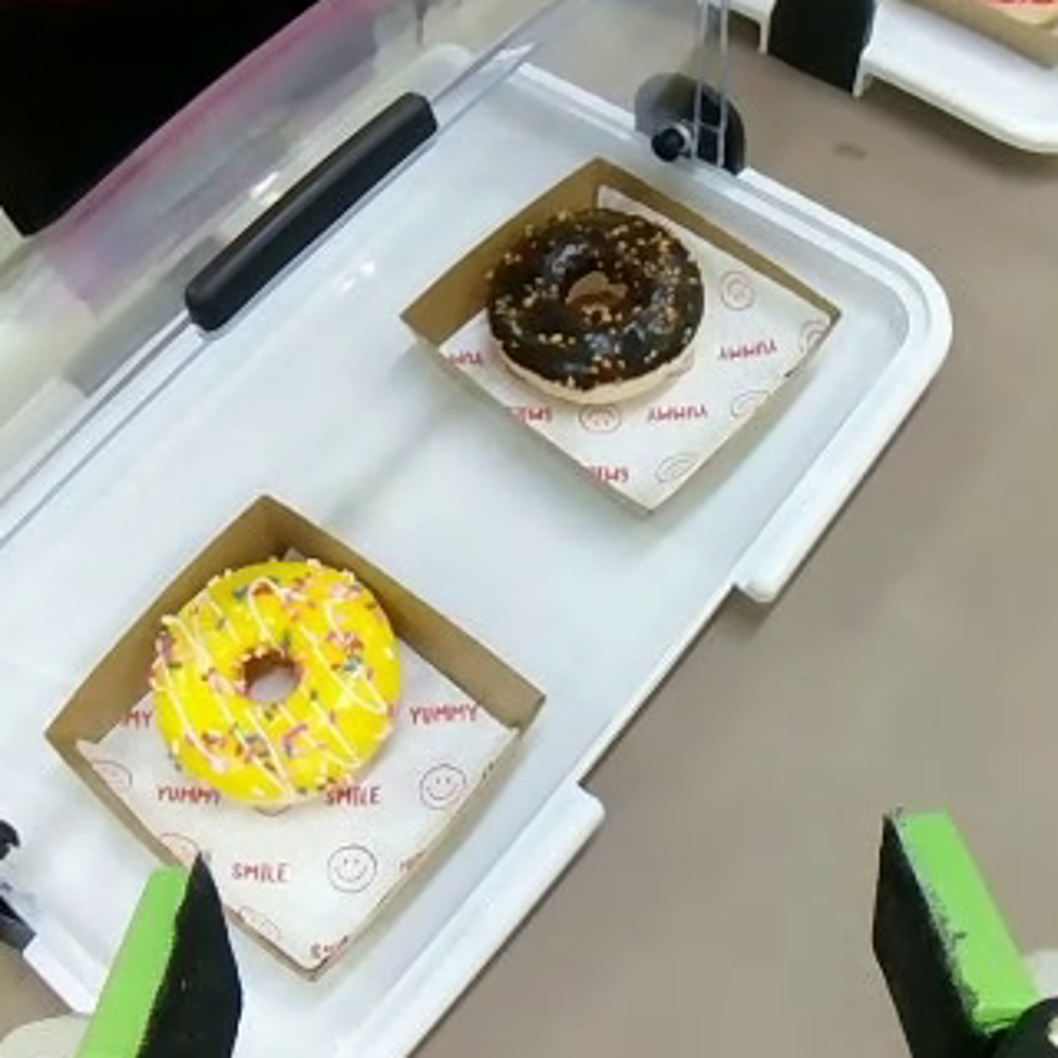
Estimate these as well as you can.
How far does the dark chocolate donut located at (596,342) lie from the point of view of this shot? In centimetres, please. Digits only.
48.9

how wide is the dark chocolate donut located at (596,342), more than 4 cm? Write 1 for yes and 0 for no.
1

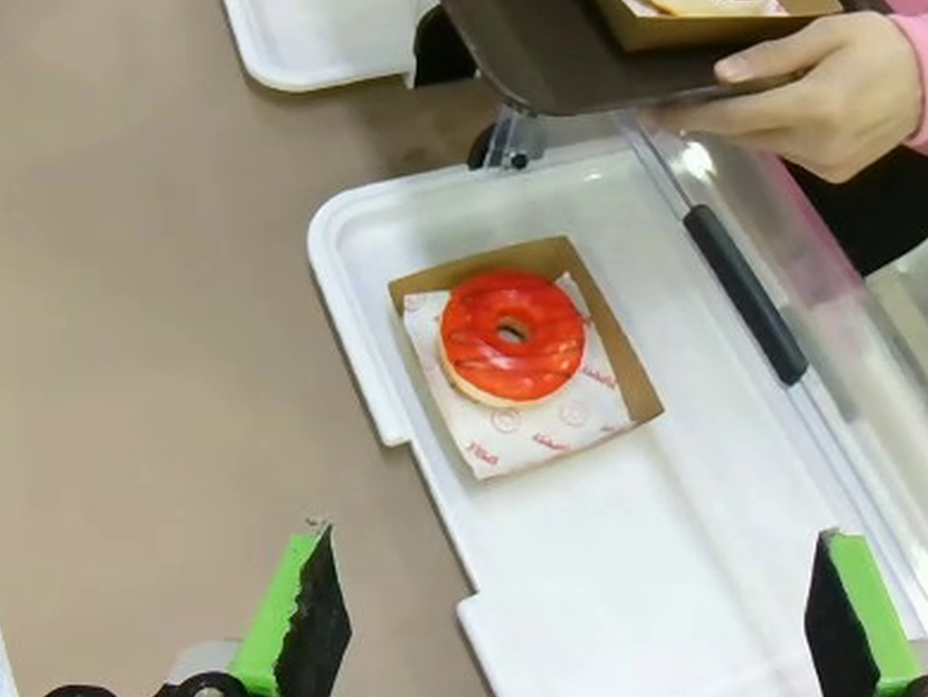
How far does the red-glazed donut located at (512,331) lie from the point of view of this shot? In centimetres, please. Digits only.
53.1

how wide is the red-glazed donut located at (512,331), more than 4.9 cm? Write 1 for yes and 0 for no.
1

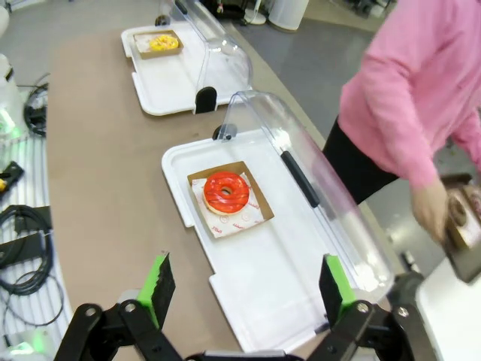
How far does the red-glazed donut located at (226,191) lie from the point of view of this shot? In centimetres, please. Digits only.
53.3

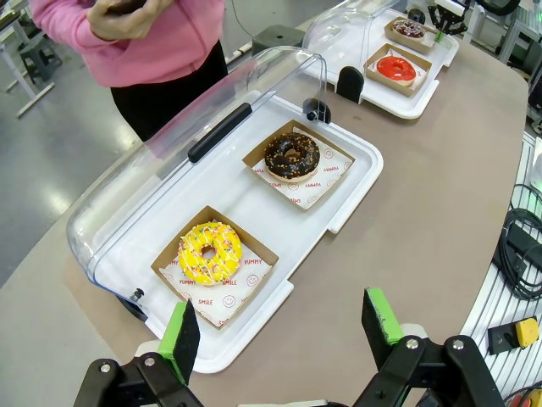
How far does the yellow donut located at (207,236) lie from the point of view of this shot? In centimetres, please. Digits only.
43.6

